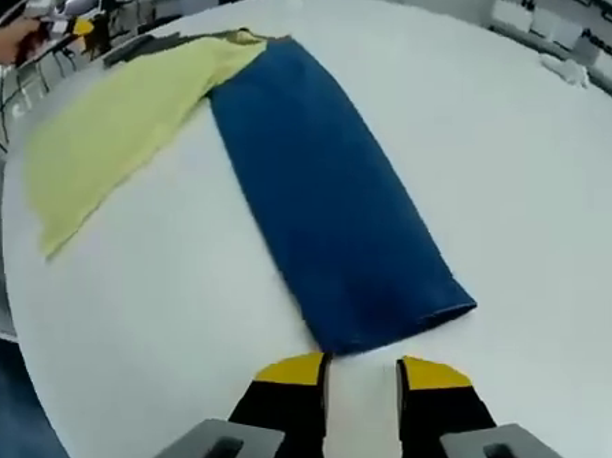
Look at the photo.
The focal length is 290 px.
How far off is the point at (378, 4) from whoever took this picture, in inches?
About 27.6 inches.
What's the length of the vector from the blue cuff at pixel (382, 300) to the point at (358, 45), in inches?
About 15.9 inches.
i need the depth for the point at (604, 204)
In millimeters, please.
About 175 millimeters.
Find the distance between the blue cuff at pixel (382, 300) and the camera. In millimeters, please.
About 139 millimeters.
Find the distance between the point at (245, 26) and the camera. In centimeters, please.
About 49.3 centimeters.
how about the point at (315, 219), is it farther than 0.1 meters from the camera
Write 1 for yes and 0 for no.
1
